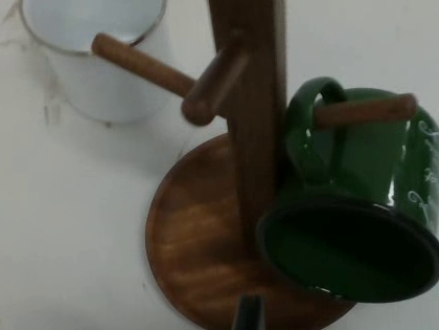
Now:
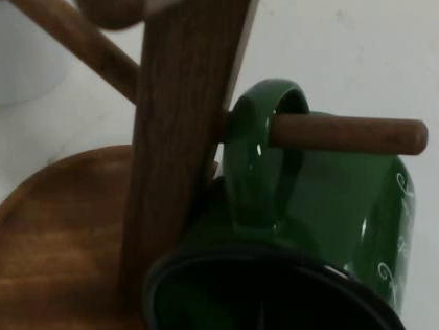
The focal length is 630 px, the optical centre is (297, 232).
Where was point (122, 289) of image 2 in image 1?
[246, 239]
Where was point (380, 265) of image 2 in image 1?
[410, 193]
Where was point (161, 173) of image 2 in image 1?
[252, 160]
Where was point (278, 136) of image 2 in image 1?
[318, 122]
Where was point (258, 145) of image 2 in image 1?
[307, 129]
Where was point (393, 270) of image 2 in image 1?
[423, 194]
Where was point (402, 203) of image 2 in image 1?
[426, 143]
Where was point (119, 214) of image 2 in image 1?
[234, 185]
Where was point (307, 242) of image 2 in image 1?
[353, 188]
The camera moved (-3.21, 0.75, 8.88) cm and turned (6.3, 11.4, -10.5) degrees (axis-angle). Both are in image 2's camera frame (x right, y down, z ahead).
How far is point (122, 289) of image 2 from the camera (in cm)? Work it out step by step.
Match in image 1: (246, 239)
Lens distortion: small
With the camera's turn undone = (246, 239) rotated by (-6.3, -11.4, 10.5) degrees = (109, 288)
Shift in x = 109 - 122 = -13 px
Pixels from centre = 109 - 297 = -188 px
Depth = (focal length * move right - pixels from centre * move ahead) / shift = (630 * (-3.21) - (-188) * 8.88) / (-13) = (-2022.3 - (-1669.44)) / (-13) = -352.86 / (-13) = 27.1 cm
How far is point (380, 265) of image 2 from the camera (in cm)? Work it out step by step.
Match in image 1: (410, 193)
Lens distortion: small
With the camera's turn undone = (410, 193) rotated by (-6.3, -11.4, 10.5) degrees = (283, 272)
Shift in x = 283 - 380 = -97 px
Pixels from centre = 283 - 297 = -14 px
Depth = (focal length * move right - pixels from centre * move ahead) / shift = (630 * (-3.21) - (-14) * 8.88) / (-97) = (-2022.3 - (-124.32)) / (-97) = -1897.98 / (-97) = 19.6 cm
